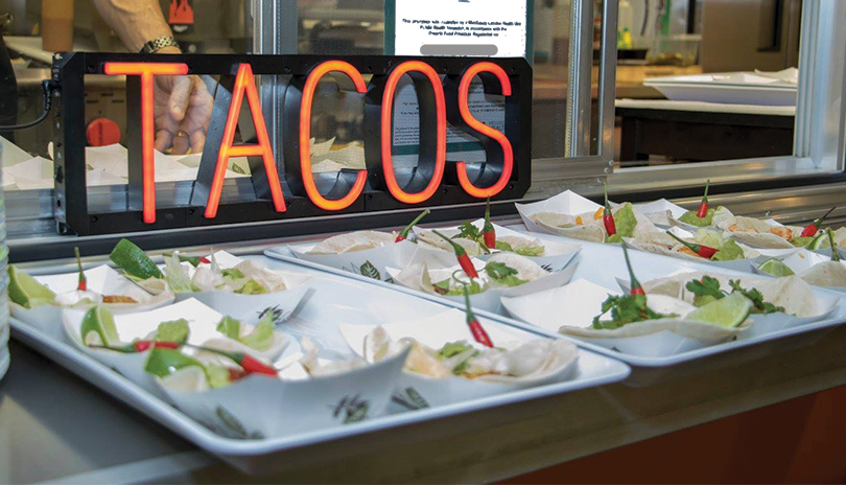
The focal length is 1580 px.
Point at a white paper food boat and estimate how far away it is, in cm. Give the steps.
Pixel: (287, 400)
Opposite edges: (179, 409), (394, 388)
Span in the image = sqrt((394 - 179)^2 + (409 - 388)^2) = 216 px
Physical span ≈ 13.6 cm
Depth = focal length * physical span / span in the image = 1580 * 13.6 / 216 = 99.5 cm
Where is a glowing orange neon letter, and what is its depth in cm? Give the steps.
Pixel: (147, 119)
Opposite edges: (145, 63), (149, 222)
Span in the image = sqrt((149 - 145)^2 + (222 - 63)^2) = 159 px
Physical span ≈ 15.3 cm
Depth = focal length * physical span / span in the image = 1580 * 15.3 / 159 = 152.0 cm
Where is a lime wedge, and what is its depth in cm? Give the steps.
Pixel: (724, 312)
Opposite edges: (684, 318), (752, 305)
Span in the image = sqrt((752 - 684)^2 + (318 - 305)^2) = 69 px
Physical span ≈ 5.3 cm
Depth = focal length * physical span / span in the image = 1580 * 5.3 / 69 = 121.4 cm
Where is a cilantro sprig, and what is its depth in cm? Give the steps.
Pixel: (715, 293)
Opposite edges: (685, 284), (783, 307)
Span in the image = sqrt((783 - 685)^2 + (307 - 284)^2) = 101 px
Physical span ≈ 8.2 cm
Depth = focal length * physical span / span in the image = 1580 * 8.2 / 101 = 128.3 cm
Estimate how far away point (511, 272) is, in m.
1.378
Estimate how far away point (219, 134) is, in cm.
162.4
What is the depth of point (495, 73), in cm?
185.3
